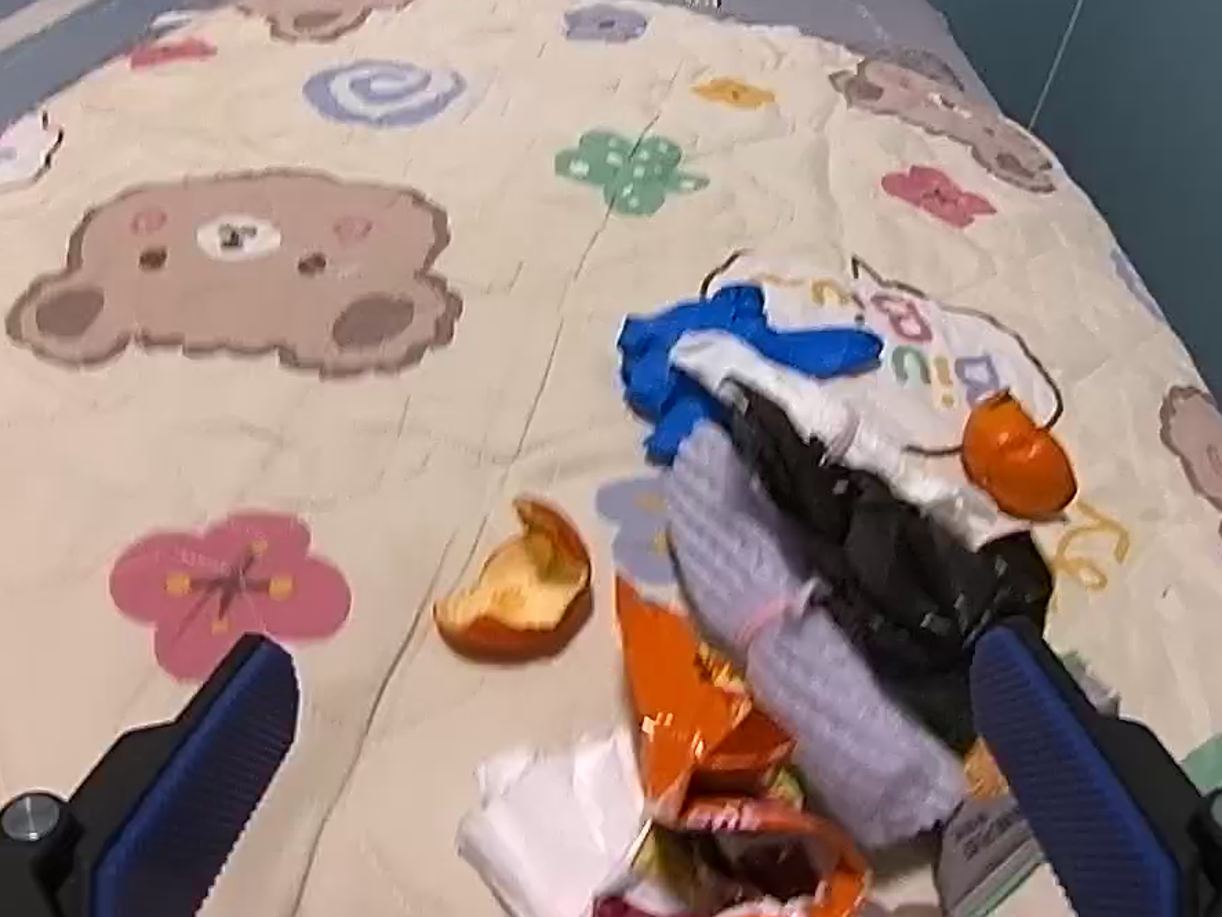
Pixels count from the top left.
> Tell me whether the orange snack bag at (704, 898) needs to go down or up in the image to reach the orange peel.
Up.
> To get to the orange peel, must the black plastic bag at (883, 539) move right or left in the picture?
Left.
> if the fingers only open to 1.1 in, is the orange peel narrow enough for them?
No.
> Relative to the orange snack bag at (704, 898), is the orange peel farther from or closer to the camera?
Farther.
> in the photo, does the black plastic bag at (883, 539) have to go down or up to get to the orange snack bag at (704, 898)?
Down.
